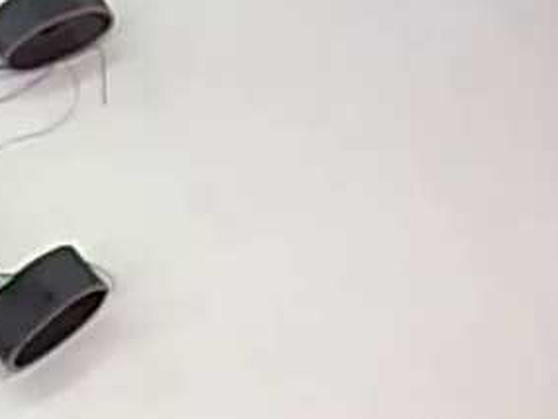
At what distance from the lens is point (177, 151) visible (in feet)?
1.398

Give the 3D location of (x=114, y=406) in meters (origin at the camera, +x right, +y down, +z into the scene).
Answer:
(-0.048, 0.058, 0.385)

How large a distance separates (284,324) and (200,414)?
3.8 cm

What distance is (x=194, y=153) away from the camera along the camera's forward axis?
1.401 ft

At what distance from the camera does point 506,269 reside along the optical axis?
41.4 centimetres

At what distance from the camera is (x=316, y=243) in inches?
16.33

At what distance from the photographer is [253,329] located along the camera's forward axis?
0.399 meters

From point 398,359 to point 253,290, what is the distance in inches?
1.90

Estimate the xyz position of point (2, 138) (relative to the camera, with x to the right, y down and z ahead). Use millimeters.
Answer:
(-88, -23, 418)

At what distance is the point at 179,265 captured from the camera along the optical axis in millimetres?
406

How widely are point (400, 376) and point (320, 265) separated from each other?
1.68 inches

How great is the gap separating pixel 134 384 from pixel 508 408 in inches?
4.35

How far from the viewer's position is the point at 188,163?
1.392 feet

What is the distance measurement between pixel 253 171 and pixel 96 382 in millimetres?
87

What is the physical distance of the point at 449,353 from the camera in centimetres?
40.0

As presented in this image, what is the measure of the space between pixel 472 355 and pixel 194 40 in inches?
5.54

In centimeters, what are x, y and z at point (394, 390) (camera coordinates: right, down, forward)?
(3.4, 5.4, 39.3)

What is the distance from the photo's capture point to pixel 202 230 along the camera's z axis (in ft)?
1.353
